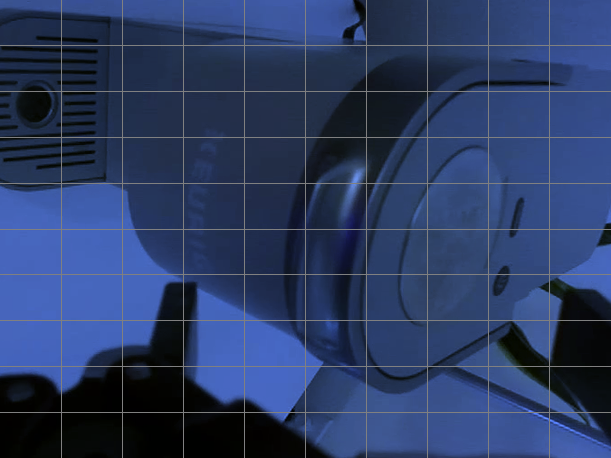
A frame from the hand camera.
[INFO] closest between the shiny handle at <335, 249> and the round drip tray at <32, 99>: shiny handle
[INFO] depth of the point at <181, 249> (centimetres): 25
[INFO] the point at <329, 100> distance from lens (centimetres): 21
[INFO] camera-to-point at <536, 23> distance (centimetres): 82
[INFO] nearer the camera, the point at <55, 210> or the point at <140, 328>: point at <55, 210>
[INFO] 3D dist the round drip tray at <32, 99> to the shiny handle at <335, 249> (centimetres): 30
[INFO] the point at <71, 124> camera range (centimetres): 43
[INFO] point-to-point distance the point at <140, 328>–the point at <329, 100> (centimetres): 41
